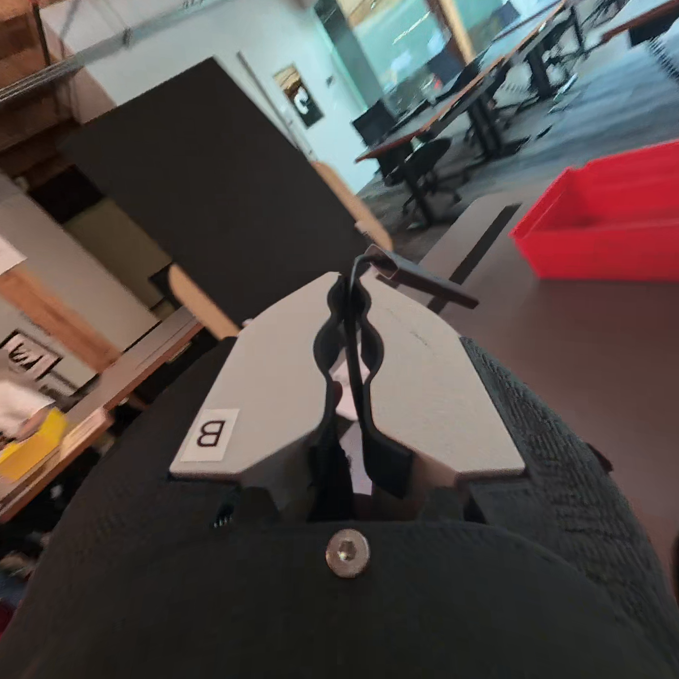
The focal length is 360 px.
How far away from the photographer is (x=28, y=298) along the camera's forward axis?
7.182 feet

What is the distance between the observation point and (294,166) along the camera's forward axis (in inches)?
23.52

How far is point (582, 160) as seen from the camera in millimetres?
2257

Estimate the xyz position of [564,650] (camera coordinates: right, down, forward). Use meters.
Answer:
(0.025, 0.035, 0.044)

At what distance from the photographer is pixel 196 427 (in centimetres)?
7.9

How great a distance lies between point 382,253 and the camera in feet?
0.560

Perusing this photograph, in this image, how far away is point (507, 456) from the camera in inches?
2.74

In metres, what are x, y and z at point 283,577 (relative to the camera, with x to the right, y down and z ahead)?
(-0.007, 0.031, 0.051)

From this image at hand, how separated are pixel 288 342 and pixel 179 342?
5.592 feet

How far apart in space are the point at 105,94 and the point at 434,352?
5274mm

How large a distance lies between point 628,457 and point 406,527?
0.411 meters

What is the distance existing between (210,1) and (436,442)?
5.737 metres

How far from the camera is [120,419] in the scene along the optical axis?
1878 mm

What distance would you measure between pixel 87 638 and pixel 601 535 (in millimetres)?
70

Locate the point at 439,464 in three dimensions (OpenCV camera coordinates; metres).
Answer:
(0.018, 0.022, 0.067)

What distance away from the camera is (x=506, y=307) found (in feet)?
1.993

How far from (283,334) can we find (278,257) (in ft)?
1.642

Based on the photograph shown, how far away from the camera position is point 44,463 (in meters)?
1.559
